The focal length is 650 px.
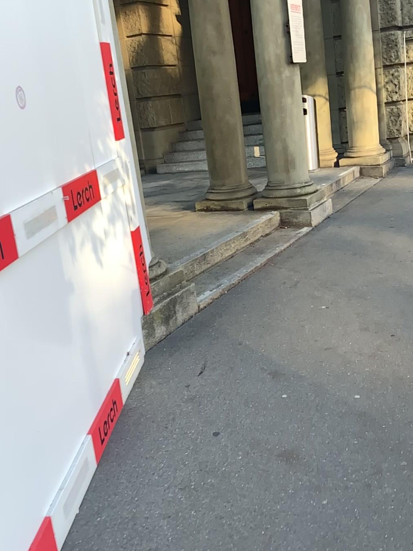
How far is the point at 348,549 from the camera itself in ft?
6.80

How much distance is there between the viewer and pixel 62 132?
2.67m

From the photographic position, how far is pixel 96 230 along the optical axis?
3048 millimetres

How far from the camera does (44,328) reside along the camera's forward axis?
2.35 metres

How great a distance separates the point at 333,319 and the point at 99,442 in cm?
168

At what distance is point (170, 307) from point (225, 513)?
77.0 inches

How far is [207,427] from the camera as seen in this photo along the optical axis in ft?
9.50

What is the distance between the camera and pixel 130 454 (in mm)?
2758

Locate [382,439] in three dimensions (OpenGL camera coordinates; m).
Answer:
(0.71, -0.66, -2.63)

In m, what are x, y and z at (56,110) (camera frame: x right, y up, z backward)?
(-0.60, 0.66, -2.61)

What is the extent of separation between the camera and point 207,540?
2.20 metres

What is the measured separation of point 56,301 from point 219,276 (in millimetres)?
2458

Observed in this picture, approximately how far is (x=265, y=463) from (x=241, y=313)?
1680mm

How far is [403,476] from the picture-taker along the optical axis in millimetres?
2386

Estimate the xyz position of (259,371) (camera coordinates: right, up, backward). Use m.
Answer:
(0.27, -0.49, -3.36)

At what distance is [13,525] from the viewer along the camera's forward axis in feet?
6.48
